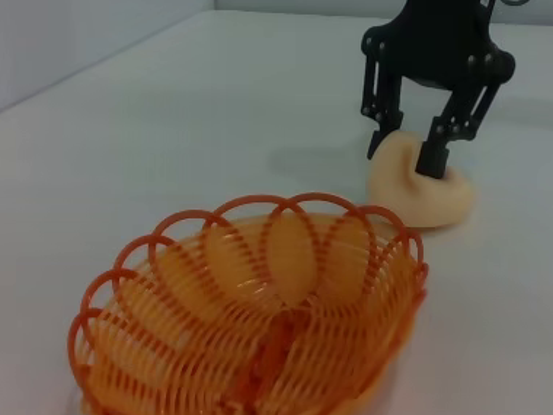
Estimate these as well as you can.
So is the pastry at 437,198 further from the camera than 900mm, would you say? No
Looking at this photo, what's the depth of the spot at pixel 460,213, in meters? Roughly 0.502m.
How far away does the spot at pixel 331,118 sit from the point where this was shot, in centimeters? 66.6cm from the camera.
